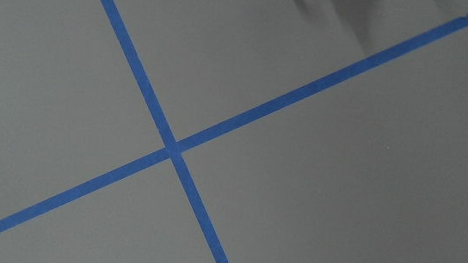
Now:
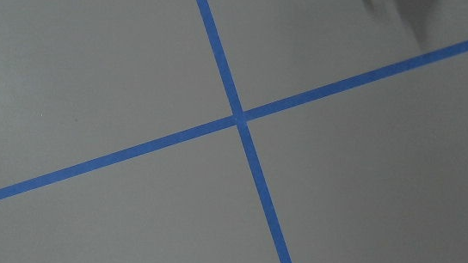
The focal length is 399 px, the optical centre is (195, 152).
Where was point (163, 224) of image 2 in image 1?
out of view
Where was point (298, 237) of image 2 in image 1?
out of view
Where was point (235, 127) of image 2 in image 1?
[169, 160]
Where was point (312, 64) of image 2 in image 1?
[247, 81]
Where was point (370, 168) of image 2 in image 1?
[321, 189]
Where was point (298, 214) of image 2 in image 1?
[248, 249]
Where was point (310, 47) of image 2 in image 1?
[242, 62]
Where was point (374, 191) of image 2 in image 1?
[328, 214]
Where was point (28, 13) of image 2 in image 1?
out of view
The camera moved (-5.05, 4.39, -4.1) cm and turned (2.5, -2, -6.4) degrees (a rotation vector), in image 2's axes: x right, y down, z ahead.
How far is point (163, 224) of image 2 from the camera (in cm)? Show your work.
Same point in image 1: out of view, so can't triangulate
Estimated depth ≈ 38.6 cm
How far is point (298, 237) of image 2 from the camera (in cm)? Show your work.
Same point in image 1: out of view, so can't triangulate
Estimated depth ≈ 37.7 cm
